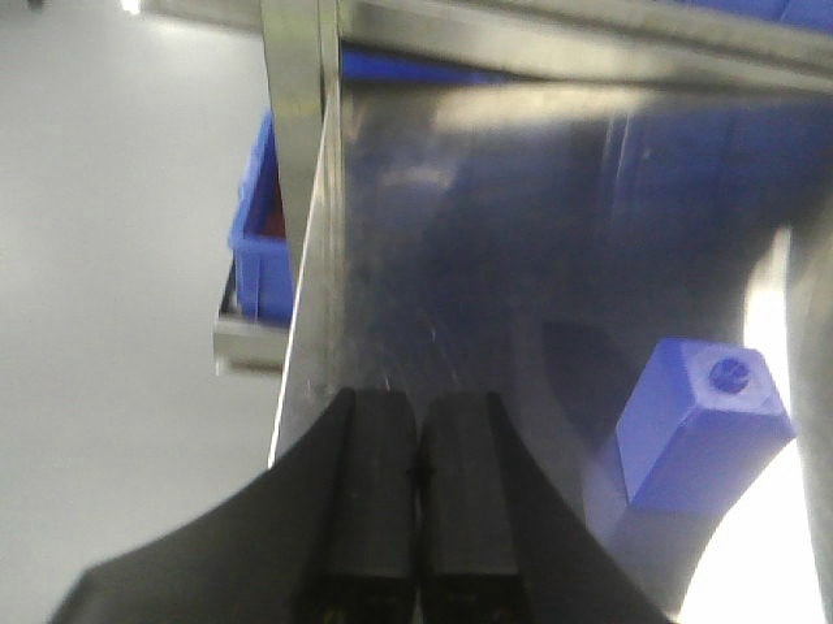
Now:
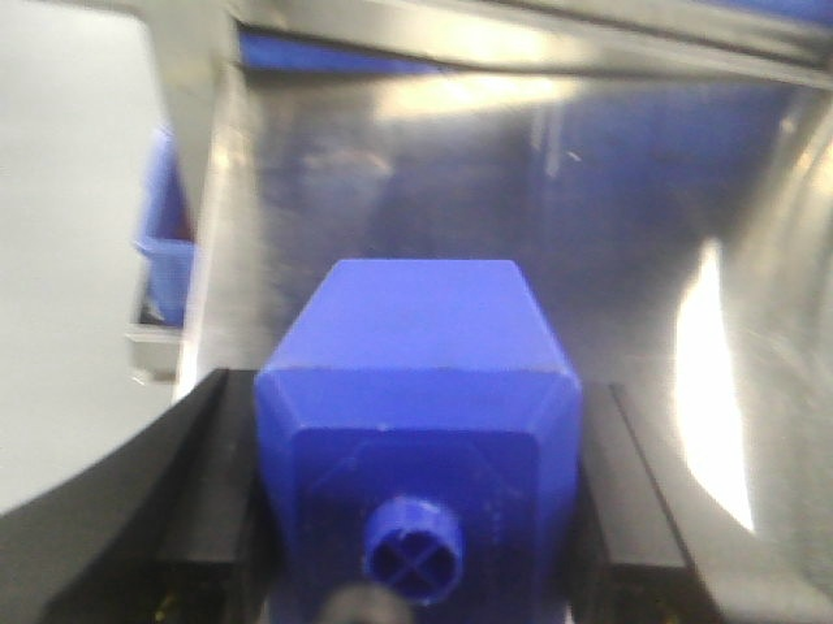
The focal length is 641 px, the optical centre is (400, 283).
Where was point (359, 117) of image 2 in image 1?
[441, 124]
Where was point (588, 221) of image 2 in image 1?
[659, 215]
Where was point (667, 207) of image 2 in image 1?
[736, 205]
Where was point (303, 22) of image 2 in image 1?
[395, 38]
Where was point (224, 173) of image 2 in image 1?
[323, 168]
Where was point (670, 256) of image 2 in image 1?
[739, 248]
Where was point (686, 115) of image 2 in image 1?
[756, 123]
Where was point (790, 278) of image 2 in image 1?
out of view
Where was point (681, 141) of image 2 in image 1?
[751, 147]
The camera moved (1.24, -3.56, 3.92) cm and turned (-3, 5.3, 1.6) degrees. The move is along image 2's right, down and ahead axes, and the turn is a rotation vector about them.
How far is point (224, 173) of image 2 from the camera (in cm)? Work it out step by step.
In image 1: (323, 168)
Lens distortion: small
Without the rotation = (323, 168) rotated by (3, -5.3, -1.6) degrees = (257, 134)
Disparity in y = 134 - 173 = -39 px
Pixels from centre = 134 - 283 = -149 px
Depth = (focal length × move down - pixels from centre × move ahead) / disparity = (641 × (-3.56) - (-149) × 3.92) / (-39) = (-2281.96 - (-584.08)) / (-39) = -1697.88 / (-39) = 43.5 cm
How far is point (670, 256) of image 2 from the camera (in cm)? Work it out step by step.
In image 1: (739, 248)
Lens distortion: small
Without the rotation = (739, 248) rotated by (3, -5.3, -1.6) degrees = (666, 208)
Disparity in y = 208 - 256 = -48 px
Pixels from centre = 208 - 283 = -75 px
Depth = (focal length × move down - pixels from centre × move ahead) / disparity = (641 × (-3.56) - (-75) × 3.92) / (-48) = (-2281.96 - (-294)) / (-48) = -1987.96 / (-48) = 41.4 cm
